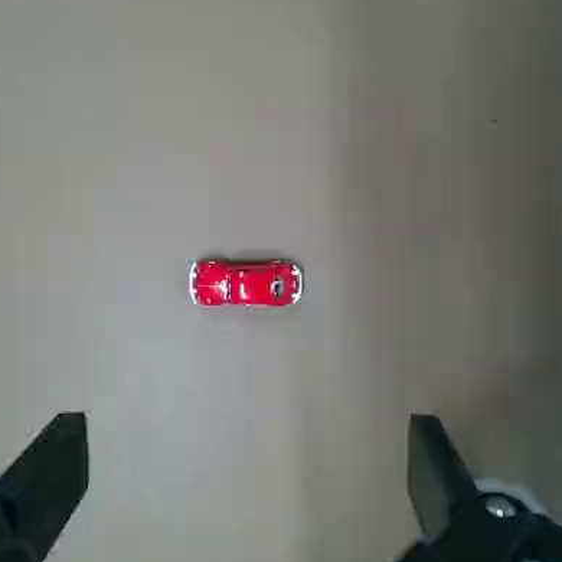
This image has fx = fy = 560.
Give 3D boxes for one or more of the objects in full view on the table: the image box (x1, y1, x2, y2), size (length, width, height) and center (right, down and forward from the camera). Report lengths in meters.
- red toy car: [189, 259, 303, 307]; [0.116, 0.045, 0.027]; [-0.037, 0.002, 0.592] m

